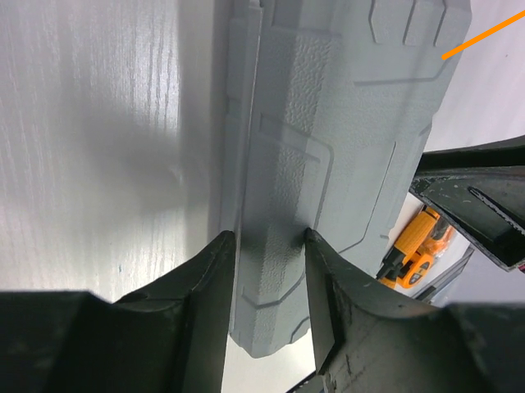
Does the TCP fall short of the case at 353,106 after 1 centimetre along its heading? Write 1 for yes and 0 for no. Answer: 1
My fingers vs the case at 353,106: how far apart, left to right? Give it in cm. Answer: Right 3.1 centimetres
